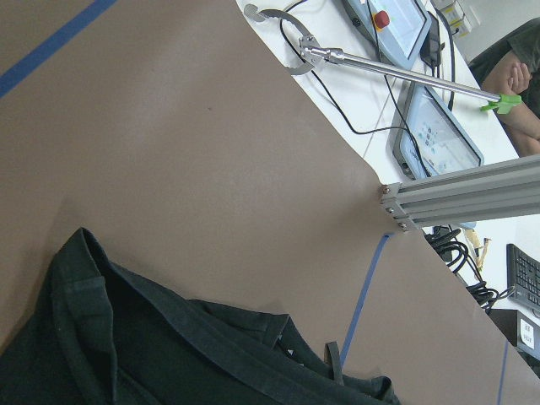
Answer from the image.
Is it the surface at column 127, row 23 or the surface at column 519, row 333 that's closer to the camera?
Options: the surface at column 519, row 333 | the surface at column 127, row 23
the surface at column 127, row 23
How far is the surface at column 127, row 23 to the surface at column 53, row 18?
Options: 2.3 inches | 9.5 inches | 4.7 inches
2.3 inches
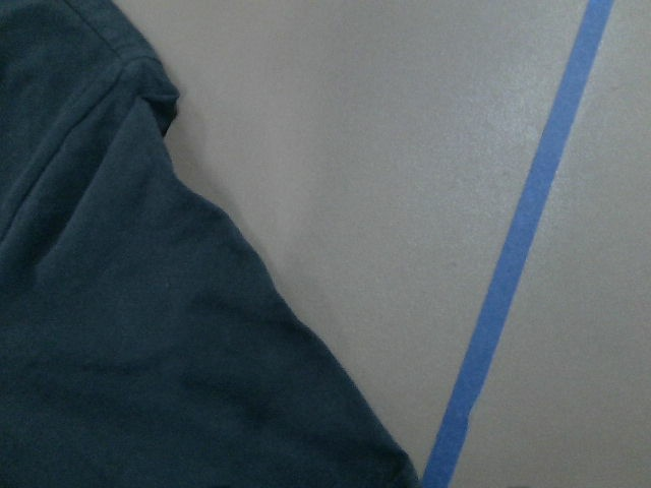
Is it the surface at column 399, row 90 or the surface at column 437, row 401 that's closer to the camera?
Options: the surface at column 399, row 90 | the surface at column 437, row 401
the surface at column 437, row 401
How far is the surface at column 437, row 401 to the surface at column 512, row 426?
Options: 0.5 inches | 2.4 inches | 1.1 inches | 0.2 inches
1.1 inches
